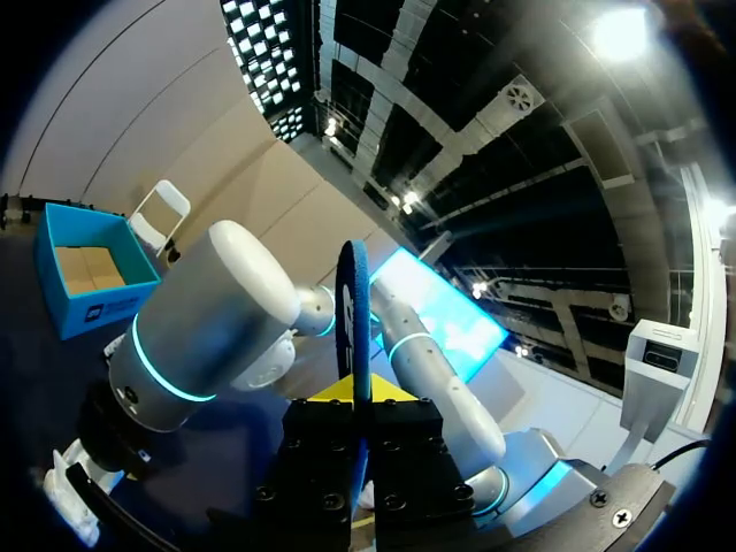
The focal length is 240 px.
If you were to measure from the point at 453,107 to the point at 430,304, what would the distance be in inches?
177.48

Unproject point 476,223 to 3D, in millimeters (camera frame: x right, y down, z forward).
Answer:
(3120, -1639, 6228)

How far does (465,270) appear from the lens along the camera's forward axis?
8108mm

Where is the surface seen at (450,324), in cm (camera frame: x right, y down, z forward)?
(54.8, 28.0, 150.2)

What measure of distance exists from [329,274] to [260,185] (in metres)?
1.223

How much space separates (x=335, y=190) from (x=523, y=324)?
7.881 m

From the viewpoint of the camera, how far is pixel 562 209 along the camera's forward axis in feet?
11.813

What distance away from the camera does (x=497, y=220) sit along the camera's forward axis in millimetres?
5463

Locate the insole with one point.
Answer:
(354,312)

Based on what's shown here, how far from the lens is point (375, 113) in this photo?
18.069 ft

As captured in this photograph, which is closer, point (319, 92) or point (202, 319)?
point (202, 319)

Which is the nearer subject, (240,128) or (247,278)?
(247,278)

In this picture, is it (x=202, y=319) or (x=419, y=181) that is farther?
(x=419, y=181)

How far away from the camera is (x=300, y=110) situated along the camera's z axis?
22.178 ft

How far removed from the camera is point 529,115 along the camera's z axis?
276.9cm

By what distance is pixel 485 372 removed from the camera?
2118 millimetres

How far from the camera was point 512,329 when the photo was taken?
7504mm

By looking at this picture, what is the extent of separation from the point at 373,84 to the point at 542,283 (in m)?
6.828
